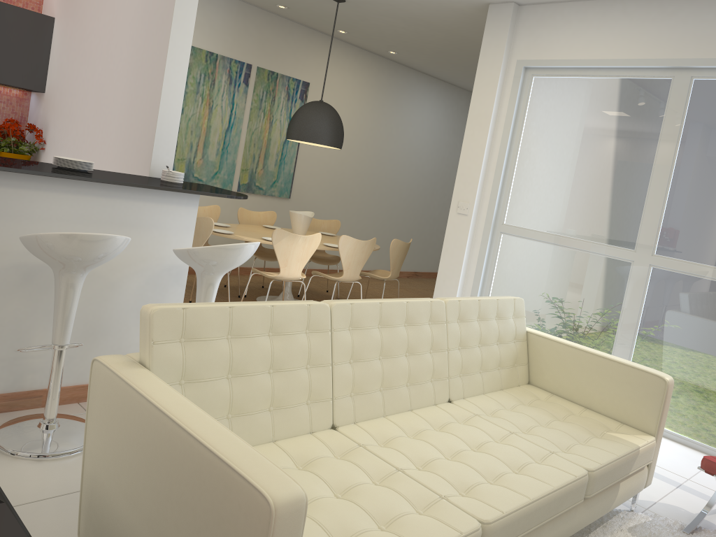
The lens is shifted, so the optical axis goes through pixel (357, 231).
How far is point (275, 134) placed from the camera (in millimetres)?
7691

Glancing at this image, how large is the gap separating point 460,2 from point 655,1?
171 centimetres

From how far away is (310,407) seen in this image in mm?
2392

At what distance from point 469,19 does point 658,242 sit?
2.95 meters

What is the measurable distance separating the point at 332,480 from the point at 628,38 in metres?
4.18

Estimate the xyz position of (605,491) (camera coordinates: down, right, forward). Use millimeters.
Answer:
(1141, 1091, 2724)

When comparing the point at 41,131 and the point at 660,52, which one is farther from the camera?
the point at 41,131

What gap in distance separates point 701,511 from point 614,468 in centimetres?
93

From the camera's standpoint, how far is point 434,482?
217cm

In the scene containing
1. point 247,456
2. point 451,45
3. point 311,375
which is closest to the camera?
point 247,456

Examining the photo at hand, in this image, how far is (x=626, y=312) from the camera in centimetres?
471

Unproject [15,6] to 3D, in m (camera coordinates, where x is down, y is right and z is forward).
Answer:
(-1.88, -2.87, 5.18)

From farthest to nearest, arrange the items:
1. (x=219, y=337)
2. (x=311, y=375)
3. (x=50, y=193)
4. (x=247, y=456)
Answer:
(x=50, y=193) > (x=311, y=375) > (x=219, y=337) > (x=247, y=456)

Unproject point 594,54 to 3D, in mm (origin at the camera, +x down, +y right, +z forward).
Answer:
(-1422, 1893, 4951)

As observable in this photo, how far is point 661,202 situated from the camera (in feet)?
15.0

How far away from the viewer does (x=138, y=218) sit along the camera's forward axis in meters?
3.36

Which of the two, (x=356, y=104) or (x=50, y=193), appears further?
(x=356, y=104)

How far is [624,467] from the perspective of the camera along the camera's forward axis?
278 centimetres

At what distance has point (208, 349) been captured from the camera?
2087 millimetres

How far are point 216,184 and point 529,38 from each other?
12.5 ft

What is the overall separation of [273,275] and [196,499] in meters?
3.93

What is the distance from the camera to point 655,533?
9.83 feet

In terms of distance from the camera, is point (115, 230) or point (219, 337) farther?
point (115, 230)
